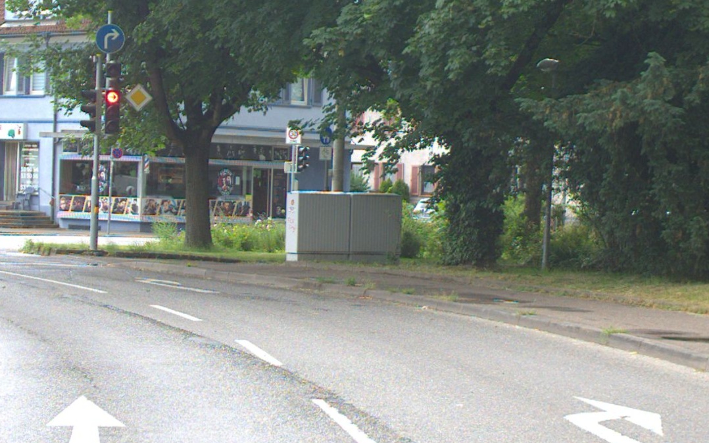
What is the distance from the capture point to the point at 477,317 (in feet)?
84.3

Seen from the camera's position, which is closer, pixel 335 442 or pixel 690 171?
pixel 335 442

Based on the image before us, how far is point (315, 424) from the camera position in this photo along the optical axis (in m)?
14.3

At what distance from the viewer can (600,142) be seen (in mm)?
29271

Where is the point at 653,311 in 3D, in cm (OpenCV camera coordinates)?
(334, 100, 2536)

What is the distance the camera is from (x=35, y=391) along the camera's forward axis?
52.7 feet

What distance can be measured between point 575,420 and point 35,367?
5.18 m

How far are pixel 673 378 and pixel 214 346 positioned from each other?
4895 millimetres

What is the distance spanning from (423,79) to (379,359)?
12.5 meters

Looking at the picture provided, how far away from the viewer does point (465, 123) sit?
35495 millimetres

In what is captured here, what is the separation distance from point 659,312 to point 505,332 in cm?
281

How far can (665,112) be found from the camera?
26.7 m

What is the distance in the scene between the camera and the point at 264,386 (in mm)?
17005

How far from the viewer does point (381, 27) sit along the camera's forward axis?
3031 centimetres

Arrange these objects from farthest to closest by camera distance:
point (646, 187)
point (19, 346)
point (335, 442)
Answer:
1. point (646, 187)
2. point (19, 346)
3. point (335, 442)

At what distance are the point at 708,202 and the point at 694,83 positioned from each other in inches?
74.8

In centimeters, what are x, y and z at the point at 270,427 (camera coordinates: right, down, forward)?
(-52, 128, 1412)

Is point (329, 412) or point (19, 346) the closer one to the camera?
point (329, 412)

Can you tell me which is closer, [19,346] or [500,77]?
[19,346]

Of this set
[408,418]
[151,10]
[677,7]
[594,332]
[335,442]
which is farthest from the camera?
[151,10]

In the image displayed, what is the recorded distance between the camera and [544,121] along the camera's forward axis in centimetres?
3130

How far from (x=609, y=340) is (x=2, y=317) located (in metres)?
6.70

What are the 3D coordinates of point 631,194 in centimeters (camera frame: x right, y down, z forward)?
(357, -34, 2920)
